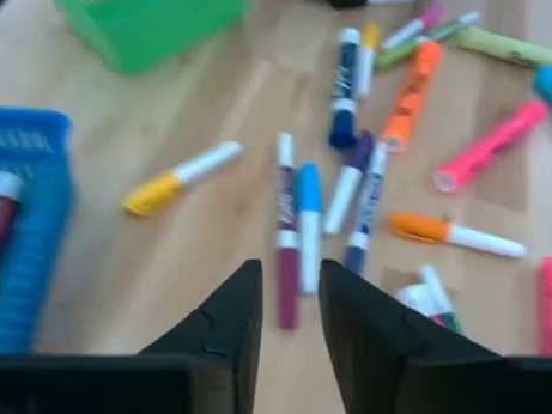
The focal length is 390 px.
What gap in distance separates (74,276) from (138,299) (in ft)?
0.13

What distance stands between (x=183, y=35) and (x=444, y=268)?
0.26 meters

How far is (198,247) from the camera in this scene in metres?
0.24

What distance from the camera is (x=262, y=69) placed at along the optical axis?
319 millimetres

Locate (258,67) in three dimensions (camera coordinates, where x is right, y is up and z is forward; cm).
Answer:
(-1.5, 11.5, 32.0)

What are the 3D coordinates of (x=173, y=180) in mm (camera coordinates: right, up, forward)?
(-66, 17, 246)

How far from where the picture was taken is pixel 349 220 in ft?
0.84

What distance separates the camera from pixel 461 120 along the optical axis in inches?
12.40

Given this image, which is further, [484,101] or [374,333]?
[484,101]

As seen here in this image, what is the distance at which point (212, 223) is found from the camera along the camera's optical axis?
0.25 m

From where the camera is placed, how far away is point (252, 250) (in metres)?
0.24

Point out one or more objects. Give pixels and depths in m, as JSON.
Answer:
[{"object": "maroon marker", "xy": [285, 232], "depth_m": 0.238}, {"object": "blue marker", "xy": [309, 226], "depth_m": 0.240}]

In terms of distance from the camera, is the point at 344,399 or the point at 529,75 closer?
the point at 344,399

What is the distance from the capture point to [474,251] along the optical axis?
0.26 metres

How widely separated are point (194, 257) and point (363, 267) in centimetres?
10.2

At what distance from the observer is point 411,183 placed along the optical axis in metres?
0.28

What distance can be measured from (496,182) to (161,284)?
244mm

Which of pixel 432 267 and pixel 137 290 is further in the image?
pixel 432 267
